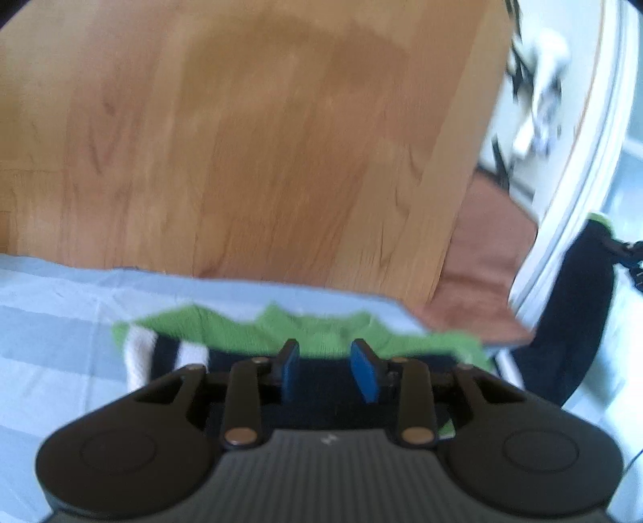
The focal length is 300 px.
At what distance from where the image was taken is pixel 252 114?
27.0 cm

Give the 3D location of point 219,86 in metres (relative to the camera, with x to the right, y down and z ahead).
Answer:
(-0.110, -0.189, 0.241)

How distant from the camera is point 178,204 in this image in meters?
0.29

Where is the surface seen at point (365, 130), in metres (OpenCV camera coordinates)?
(0.042, -0.172, 0.322)

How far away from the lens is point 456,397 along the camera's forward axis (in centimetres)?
7.7

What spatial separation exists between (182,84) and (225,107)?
2.12 inches

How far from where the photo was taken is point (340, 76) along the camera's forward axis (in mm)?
277

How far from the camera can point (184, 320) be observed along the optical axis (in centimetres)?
20.4

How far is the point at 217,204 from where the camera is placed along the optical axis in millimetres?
307

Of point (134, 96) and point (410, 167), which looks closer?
point (134, 96)

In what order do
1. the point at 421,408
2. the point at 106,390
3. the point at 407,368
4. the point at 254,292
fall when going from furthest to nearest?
the point at 254,292
the point at 106,390
the point at 407,368
the point at 421,408

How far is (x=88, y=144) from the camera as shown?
21.1 cm

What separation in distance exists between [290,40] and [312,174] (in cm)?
15.8

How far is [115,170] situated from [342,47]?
0.28 m

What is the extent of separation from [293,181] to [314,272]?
12.6 cm

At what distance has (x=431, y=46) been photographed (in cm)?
28.1

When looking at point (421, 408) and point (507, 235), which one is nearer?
point (421, 408)
